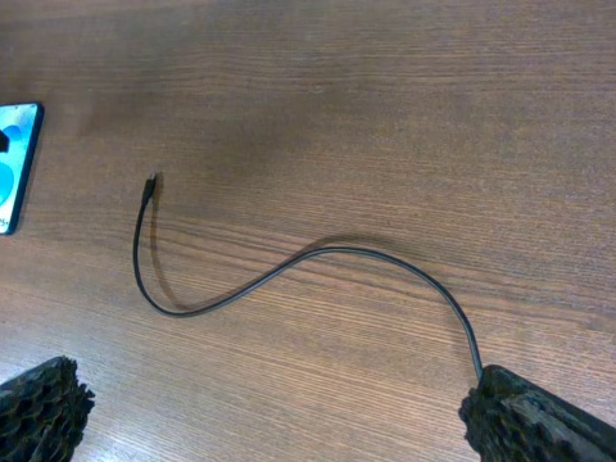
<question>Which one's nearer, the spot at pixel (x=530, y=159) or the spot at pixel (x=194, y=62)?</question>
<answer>The spot at pixel (x=530, y=159).</answer>
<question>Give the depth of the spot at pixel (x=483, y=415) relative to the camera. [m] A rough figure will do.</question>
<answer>Approx. 0.10 m.</answer>
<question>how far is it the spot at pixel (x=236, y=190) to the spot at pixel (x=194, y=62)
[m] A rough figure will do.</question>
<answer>Approx. 0.16 m.</answer>
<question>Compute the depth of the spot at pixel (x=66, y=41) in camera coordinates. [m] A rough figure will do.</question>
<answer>Approx. 0.50 m.</answer>
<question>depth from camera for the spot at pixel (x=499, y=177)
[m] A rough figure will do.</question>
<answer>Approx. 0.33 m.</answer>
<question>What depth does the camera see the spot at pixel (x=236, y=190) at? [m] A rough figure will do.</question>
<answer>Approx. 0.38 m.</answer>
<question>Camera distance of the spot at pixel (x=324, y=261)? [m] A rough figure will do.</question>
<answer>Approx. 0.35 m.</answer>
